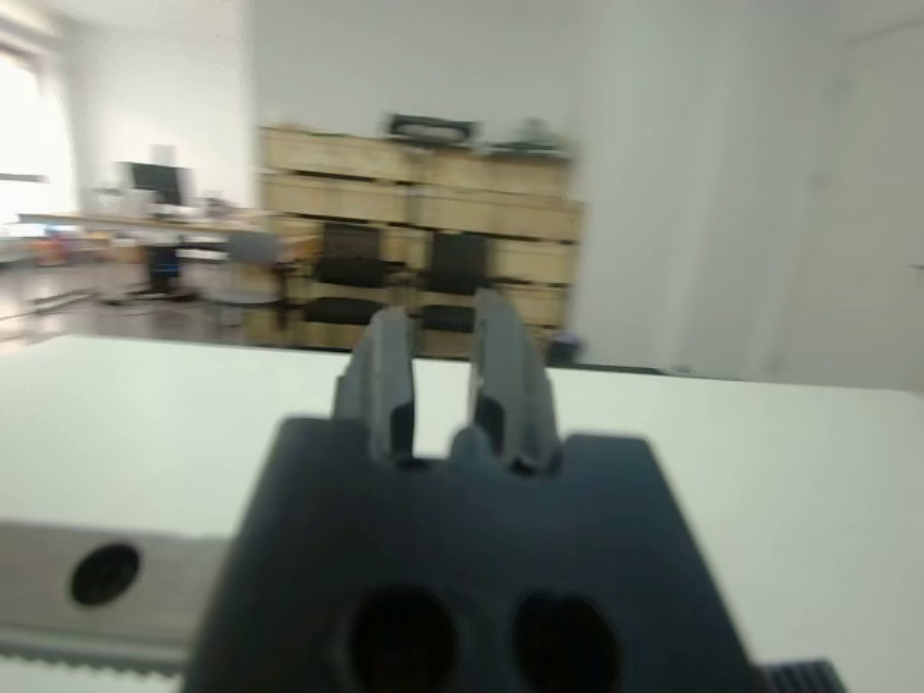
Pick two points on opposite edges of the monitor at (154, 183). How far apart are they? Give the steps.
True size ≈ 39.7 cm
Edges: (130, 181), (184, 187)
Size in pixels = sqrt((184 - 130)^2 + (187 - 181)^2) = 54 px
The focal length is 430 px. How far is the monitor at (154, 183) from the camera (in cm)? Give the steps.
Distance = focal length * true size / size in pixels = 430 * 39.7 / 54 = 316.1 cm
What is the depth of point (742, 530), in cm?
32.5
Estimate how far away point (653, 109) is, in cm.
243.1
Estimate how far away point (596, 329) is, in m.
2.80
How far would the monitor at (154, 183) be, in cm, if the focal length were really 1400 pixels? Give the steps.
Distance = focal length * true size / size in pixels = 1400 * 39.7 / 54 = 1029.3 cm
